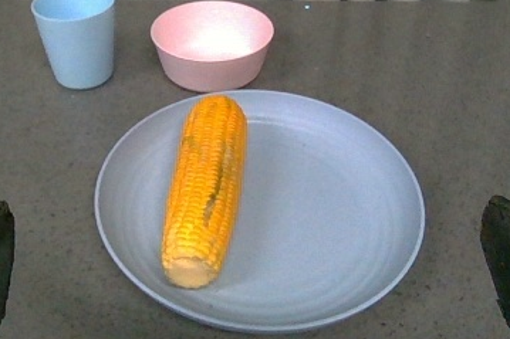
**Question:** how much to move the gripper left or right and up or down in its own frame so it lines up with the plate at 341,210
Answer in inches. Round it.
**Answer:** Right: 4in, down: 8in.

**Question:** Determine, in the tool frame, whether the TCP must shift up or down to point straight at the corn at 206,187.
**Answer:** Down.

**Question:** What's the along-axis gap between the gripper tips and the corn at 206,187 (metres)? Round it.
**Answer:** 0.21m.

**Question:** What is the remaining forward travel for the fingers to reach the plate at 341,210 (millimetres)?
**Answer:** 233mm.

